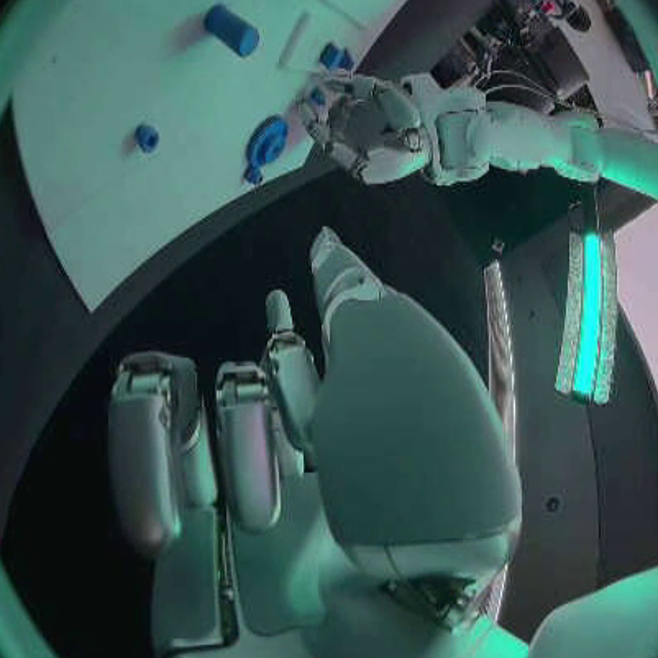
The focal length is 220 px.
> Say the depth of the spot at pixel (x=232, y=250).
Approximately 35 cm.
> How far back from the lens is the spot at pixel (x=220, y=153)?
Approximately 19 cm.
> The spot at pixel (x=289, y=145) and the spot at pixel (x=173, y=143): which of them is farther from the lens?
The spot at pixel (x=289, y=145).
